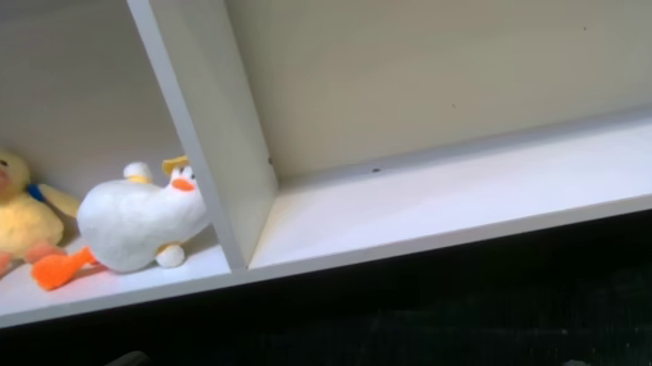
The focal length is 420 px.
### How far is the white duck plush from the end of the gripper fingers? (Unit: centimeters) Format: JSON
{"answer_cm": 29.2}

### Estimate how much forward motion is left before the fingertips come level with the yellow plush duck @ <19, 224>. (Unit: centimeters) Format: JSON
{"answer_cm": 28.0}

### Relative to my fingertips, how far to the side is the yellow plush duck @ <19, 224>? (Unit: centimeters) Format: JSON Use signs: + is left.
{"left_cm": 33.1}

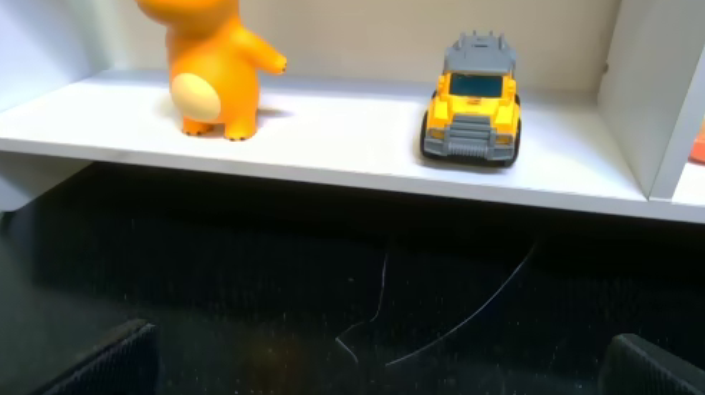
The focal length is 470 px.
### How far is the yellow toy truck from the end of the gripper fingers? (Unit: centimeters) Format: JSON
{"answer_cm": 21.6}

